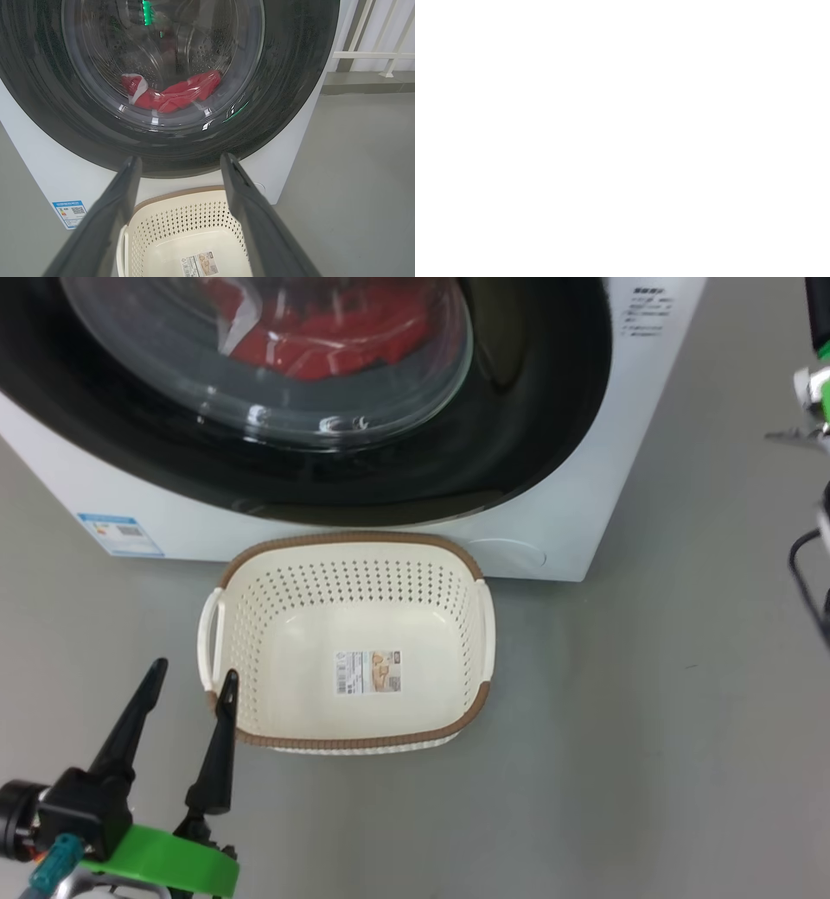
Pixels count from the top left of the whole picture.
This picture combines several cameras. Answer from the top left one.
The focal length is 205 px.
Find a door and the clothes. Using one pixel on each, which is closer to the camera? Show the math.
Door: pixel (24, 61), depth ~ 26.9 cm
Clothes: pixel (170, 95), depth ~ 43.7 cm
Compare the depths: 26.9 < 43.7
Closer: door
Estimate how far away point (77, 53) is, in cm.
30.9
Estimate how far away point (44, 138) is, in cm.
35.2
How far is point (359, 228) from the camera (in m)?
0.518
